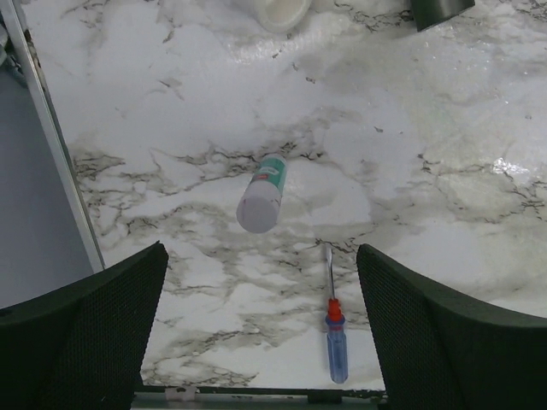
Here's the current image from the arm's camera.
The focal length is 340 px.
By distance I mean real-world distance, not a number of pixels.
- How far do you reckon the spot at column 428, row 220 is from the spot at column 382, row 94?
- 0.095 m.
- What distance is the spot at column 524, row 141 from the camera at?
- 0.211 m.
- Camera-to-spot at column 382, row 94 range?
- 0.207 m.
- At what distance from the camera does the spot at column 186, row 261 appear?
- 0.269 m.
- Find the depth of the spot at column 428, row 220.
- 0.237 m.
